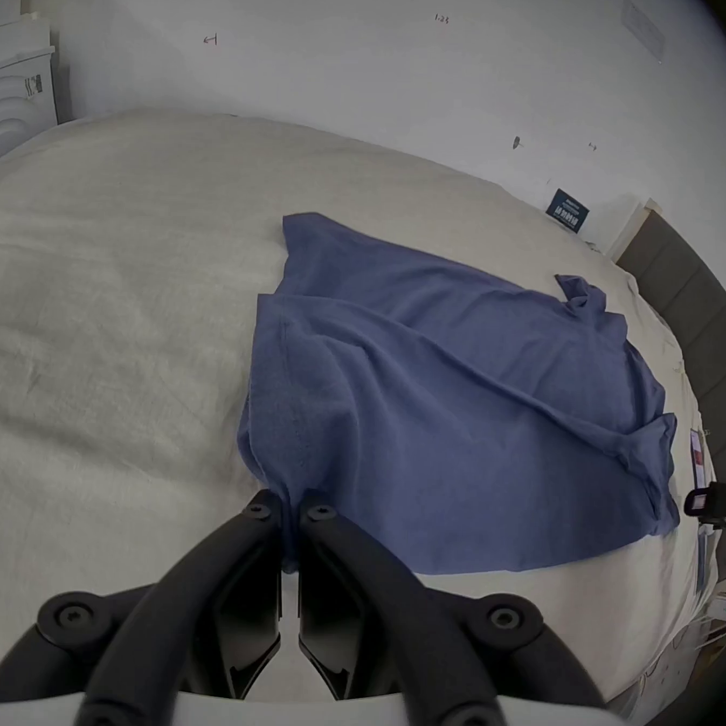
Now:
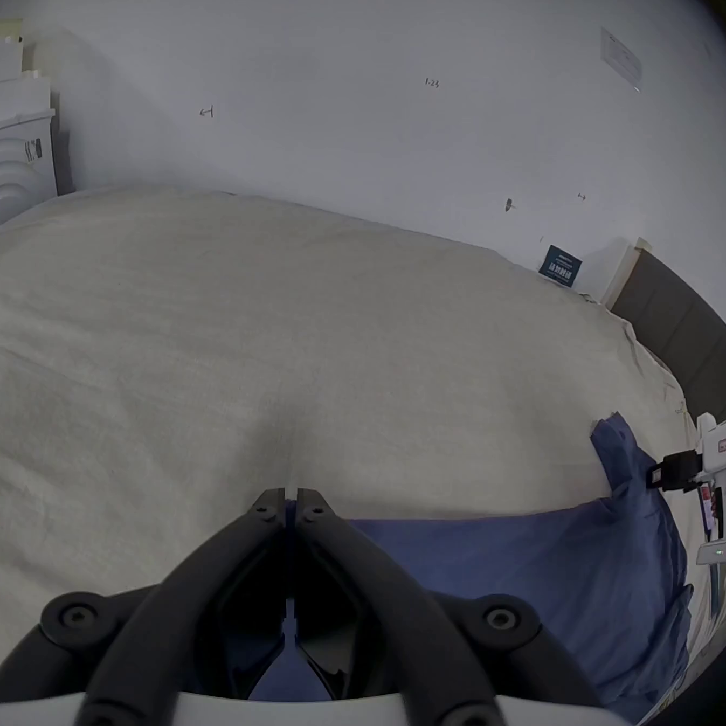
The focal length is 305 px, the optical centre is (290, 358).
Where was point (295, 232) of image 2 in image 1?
[296, 145]
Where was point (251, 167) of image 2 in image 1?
[255, 91]
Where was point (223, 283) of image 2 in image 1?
[221, 179]
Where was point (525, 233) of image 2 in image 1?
[531, 172]
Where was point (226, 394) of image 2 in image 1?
[216, 260]
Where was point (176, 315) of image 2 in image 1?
[174, 203]
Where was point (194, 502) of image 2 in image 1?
[177, 346]
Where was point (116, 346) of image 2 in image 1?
[115, 228]
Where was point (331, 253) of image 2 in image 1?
[330, 163]
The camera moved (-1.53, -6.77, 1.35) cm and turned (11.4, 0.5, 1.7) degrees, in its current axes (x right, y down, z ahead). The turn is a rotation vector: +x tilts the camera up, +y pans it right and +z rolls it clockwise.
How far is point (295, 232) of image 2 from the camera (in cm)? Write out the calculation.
Same point in image 1: (296, 145)
Lens distortion: too large to triangulate
Estimated depth ≈ 60.4 cm
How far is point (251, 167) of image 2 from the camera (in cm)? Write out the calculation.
Same point in image 1: (255, 91)
Lens distortion: too large to triangulate
Estimated depth ≈ 83.3 cm
